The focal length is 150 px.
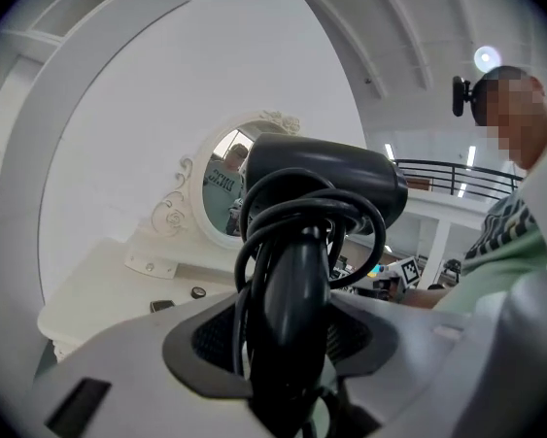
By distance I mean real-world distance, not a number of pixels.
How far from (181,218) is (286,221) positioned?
569mm

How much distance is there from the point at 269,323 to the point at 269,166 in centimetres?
10.9

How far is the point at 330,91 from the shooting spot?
794 mm

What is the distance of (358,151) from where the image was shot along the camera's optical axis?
0.110 metres

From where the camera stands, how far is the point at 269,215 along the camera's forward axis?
0.312 ft

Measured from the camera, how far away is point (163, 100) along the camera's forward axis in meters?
0.392

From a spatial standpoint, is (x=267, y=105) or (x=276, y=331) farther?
(x=267, y=105)

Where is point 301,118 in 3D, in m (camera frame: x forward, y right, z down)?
(0.709, 0.153, -0.554)

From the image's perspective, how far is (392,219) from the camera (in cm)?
10.4

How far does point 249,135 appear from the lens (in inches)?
24.05

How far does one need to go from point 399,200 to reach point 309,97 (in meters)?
0.934

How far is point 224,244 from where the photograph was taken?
65.0cm

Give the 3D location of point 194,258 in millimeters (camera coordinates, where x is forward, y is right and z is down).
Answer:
(505, -295, 150)

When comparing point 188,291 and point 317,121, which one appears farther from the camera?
point 317,121

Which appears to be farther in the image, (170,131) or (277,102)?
(277,102)

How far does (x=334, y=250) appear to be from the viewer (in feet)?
0.329

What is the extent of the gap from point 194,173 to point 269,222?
541 mm

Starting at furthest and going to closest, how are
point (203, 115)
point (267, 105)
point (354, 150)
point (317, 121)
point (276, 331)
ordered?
point (317, 121)
point (267, 105)
point (203, 115)
point (354, 150)
point (276, 331)

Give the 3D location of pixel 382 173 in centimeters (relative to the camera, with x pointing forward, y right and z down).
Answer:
(10.0, 8.9, -3.7)

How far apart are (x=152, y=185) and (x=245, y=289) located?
58.5 centimetres

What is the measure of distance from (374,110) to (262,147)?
231.51 inches

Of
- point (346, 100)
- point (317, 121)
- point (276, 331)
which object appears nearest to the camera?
point (276, 331)

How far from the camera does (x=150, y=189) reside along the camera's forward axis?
0.450 metres
